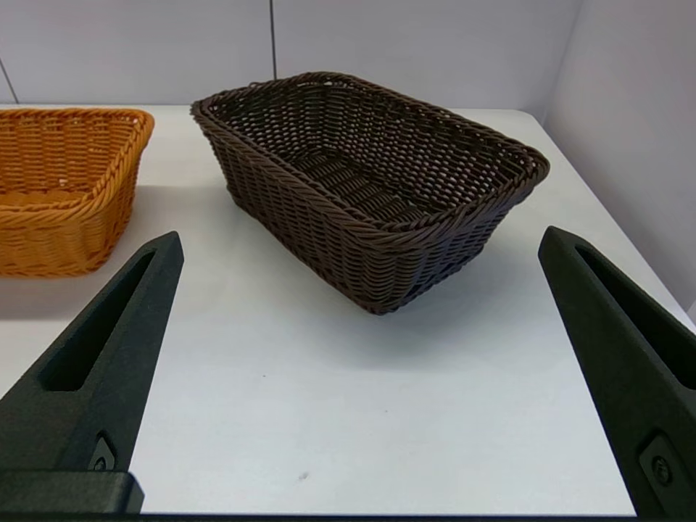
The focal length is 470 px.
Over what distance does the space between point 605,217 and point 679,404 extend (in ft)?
1.996

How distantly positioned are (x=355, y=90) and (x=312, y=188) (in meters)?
0.278

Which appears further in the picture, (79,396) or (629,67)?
(629,67)

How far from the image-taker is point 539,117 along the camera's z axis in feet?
2.790

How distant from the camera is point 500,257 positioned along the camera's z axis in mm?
532

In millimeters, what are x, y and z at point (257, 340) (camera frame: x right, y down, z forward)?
(-77, 67, 389)

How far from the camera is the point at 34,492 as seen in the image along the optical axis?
0.055 metres

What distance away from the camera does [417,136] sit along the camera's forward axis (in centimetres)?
55.5

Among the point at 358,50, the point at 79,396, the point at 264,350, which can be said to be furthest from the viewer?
the point at 358,50

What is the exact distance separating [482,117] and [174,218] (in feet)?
1.785

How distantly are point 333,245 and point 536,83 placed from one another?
598 millimetres

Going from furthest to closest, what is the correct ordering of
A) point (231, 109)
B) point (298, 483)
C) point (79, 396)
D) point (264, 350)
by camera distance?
point (231, 109), point (264, 350), point (298, 483), point (79, 396)

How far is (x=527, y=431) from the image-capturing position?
1.174ft

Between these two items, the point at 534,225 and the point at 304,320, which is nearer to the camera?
the point at 304,320

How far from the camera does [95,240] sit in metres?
0.401

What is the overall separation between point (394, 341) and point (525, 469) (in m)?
0.139

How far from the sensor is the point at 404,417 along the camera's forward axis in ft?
1.151

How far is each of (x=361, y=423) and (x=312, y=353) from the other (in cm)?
7.4

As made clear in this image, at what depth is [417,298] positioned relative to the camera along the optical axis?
1.516ft

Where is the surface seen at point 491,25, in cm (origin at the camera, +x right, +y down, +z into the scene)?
(22.0, -36.2, 74.7)

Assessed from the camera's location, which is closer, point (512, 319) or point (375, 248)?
point (375, 248)

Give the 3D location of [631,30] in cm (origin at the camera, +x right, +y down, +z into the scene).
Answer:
(36.2, -29.6, 64.2)

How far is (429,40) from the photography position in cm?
75.2
